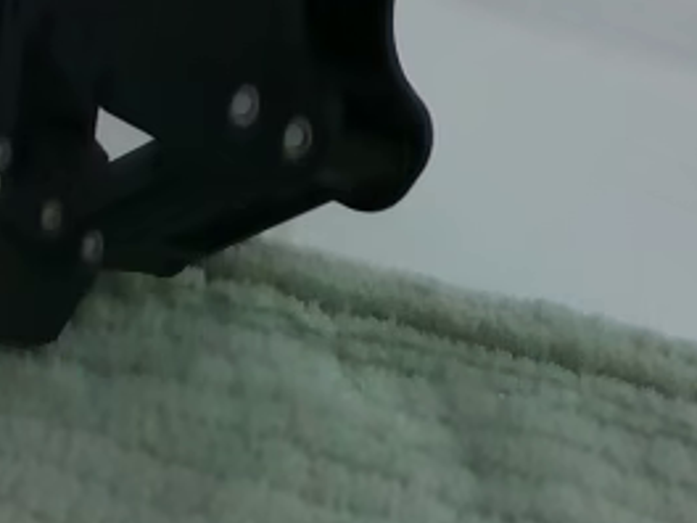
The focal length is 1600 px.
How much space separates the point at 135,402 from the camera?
0.26 metres

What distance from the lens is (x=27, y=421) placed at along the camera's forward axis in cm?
24.8

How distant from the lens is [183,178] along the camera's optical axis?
0.23m

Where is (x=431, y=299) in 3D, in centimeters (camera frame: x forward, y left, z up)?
(28.5, -1.5, -0.7)

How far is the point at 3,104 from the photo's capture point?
24.8cm

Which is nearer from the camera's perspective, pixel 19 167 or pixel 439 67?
pixel 19 167

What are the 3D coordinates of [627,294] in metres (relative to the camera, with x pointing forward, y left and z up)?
(0.316, -0.054, -0.007)

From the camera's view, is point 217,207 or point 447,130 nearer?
point 217,207

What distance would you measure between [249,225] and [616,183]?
12.3 cm

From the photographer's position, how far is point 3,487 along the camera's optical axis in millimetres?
238

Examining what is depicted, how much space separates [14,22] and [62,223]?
3.1cm

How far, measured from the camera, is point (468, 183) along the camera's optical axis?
0.33 meters

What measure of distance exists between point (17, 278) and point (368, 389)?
6.2 centimetres

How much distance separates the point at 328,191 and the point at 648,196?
132mm

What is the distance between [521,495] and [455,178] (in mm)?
92

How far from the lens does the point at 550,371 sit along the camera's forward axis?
0.28m

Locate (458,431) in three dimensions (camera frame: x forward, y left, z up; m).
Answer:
(0.267, -0.018, -0.028)

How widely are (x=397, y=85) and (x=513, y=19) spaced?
0.15 m

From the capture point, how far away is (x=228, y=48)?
226mm

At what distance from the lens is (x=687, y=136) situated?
0.36 m
